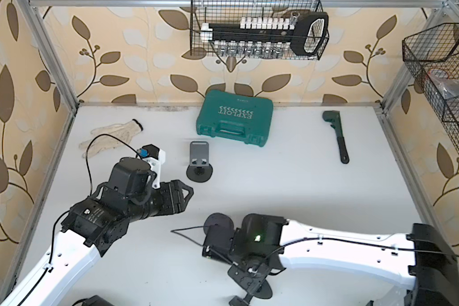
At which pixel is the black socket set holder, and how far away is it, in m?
(260, 36), 0.850 m
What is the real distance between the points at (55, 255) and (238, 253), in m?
0.29
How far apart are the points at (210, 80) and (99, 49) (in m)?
0.39
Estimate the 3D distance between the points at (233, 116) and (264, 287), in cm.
55.6
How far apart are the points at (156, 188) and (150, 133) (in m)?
0.50
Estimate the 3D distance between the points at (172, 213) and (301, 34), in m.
0.55
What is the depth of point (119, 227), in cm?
53.1
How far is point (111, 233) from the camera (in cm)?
51.2
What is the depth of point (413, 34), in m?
0.85
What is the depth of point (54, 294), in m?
0.45
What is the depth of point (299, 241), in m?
0.50
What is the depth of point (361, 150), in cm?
110.0
